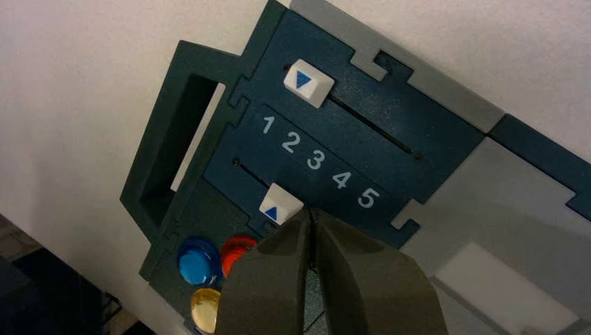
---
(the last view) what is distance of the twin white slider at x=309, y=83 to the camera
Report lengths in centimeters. approximately 12.2 centimetres
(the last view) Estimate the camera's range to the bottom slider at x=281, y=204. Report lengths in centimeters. approximately 14.6 centimetres
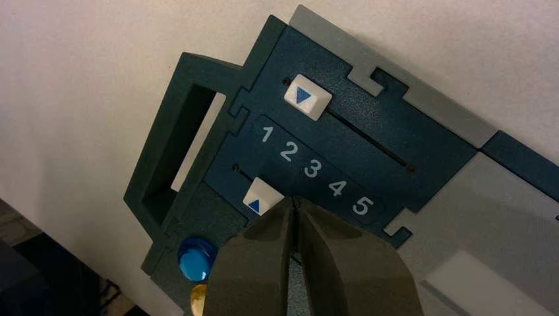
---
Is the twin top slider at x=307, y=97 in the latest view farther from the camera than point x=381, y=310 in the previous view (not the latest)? yes
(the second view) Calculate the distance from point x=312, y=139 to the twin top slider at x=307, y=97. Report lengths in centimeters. approximately 2.5 centimetres
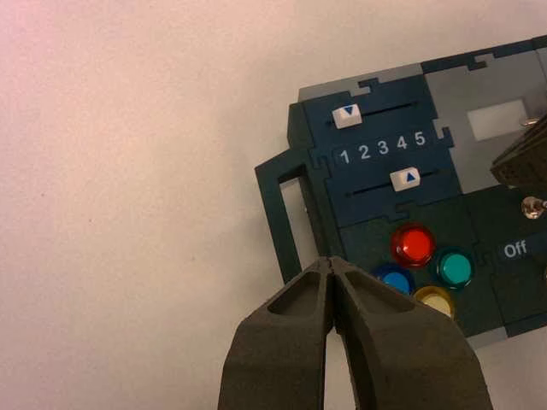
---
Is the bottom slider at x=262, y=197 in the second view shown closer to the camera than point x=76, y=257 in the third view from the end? yes
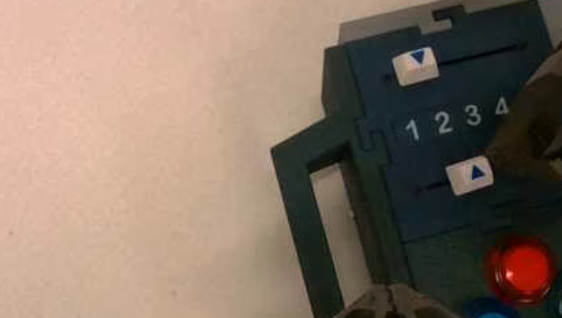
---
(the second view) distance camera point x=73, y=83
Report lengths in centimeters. approximately 32.0 centimetres
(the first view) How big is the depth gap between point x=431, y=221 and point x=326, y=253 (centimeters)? approximately 2.3 centimetres
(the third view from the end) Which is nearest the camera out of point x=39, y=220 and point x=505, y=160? point x=505, y=160
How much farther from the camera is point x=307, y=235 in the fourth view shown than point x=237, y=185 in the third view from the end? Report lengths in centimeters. 10.6 centimetres
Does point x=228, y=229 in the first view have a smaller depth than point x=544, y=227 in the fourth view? yes
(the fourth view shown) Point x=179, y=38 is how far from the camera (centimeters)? approximately 38.3 centimetres
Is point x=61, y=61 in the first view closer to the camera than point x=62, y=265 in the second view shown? yes
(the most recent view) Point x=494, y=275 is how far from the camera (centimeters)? approximately 25.4 centimetres
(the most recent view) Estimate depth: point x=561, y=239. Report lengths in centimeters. approximately 26.1 centimetres
